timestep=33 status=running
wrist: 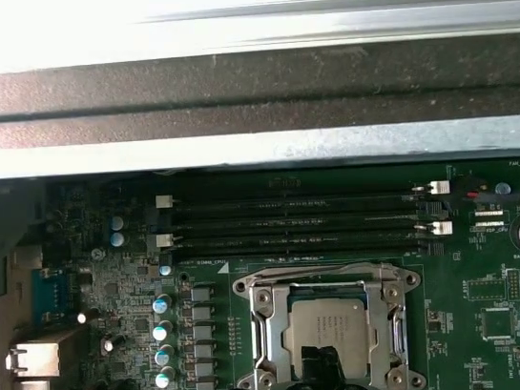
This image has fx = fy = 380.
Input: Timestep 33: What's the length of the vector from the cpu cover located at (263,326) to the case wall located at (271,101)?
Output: Around 6.6 in, point to point.
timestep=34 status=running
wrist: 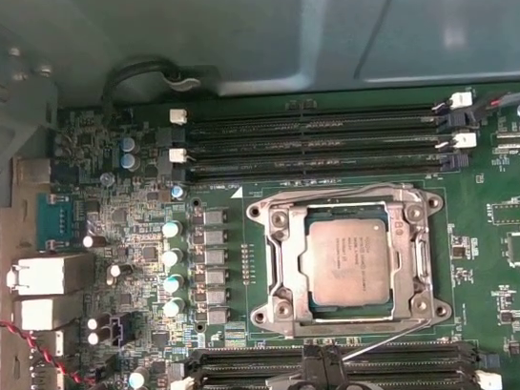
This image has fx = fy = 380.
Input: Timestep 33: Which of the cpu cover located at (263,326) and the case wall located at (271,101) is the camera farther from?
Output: The cpu cover is further.
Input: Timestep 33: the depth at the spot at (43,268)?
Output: I'd estimate 8.6 in.
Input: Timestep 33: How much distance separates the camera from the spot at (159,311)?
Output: Depth: 8.2 in.
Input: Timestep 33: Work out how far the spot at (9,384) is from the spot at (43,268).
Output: About 2.3 in apart.
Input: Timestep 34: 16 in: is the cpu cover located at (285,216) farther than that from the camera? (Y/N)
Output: N
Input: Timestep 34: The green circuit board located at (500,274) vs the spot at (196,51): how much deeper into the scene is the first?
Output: By about 1.0 in.
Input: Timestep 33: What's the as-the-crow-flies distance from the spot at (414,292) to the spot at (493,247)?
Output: Around 2.0 in, point to point.
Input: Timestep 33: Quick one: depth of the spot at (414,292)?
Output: Estimated at 8.1 in.
